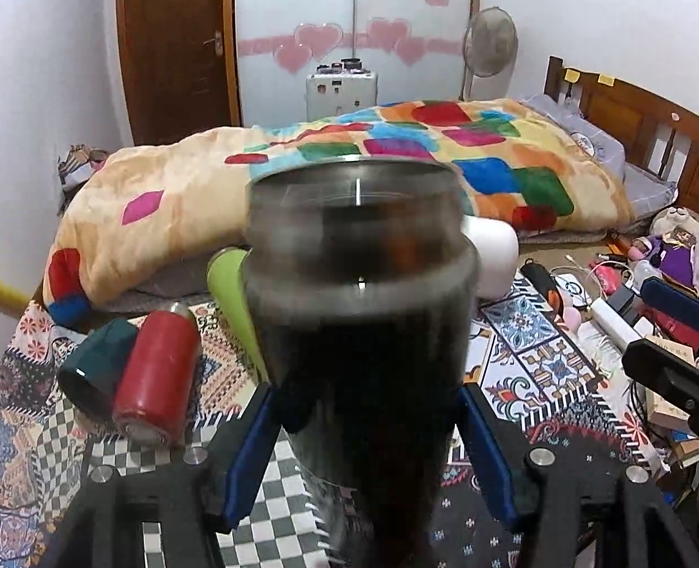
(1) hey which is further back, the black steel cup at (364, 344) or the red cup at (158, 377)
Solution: The red cup.
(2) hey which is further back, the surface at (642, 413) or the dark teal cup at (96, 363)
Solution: The surface at (642, 413).
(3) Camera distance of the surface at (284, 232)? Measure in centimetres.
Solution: Around 7.1 centimetres.
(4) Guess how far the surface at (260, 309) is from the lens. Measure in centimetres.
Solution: Around 8.0 centimetres.
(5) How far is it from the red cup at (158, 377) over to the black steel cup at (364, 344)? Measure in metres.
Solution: Around 0.223 metres.
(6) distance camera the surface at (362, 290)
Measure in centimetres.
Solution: Around 7.0 centimetres.
